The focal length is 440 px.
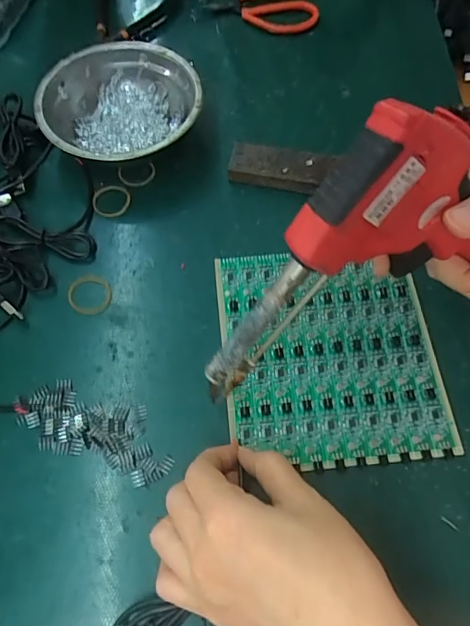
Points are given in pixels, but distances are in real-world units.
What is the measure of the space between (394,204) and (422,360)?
13.7 centimetres

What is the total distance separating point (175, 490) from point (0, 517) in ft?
0.356

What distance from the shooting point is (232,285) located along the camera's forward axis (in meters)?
0.320

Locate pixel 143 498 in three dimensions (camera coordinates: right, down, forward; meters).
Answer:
(-0.055, 0.111, 0.265)

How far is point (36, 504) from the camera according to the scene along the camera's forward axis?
0.261m

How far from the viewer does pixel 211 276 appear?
32.3 centimetres

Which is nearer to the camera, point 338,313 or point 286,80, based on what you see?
point 338,313

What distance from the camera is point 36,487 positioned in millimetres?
265

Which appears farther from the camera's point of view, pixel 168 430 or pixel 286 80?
pixel 286 80

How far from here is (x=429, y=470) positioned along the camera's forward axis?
27.0 centimetres

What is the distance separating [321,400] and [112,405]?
0.444 ft

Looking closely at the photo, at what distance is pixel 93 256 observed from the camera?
33.3 cm

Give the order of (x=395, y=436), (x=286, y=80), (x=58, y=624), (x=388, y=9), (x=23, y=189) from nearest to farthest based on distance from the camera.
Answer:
(x=58, y=624), (x=395, y=436), (x=23, y=189), (x=286, y=80), (x=388, y=9)

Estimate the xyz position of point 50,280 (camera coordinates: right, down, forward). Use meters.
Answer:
(-0.135, -0.024, 0.323)

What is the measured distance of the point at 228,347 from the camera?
0.243 metres

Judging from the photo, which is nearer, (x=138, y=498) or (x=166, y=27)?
(x=138, y=498)

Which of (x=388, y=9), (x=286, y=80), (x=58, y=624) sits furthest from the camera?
(x=388, y=9)

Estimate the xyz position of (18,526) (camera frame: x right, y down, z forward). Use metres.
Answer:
(-0.125, 0.124, 0.255)

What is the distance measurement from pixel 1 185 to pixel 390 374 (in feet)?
1.051

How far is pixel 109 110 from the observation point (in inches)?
14.97

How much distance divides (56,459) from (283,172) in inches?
10.19

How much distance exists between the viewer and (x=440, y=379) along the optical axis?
0.957ft

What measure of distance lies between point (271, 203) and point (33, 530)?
27.6 cm
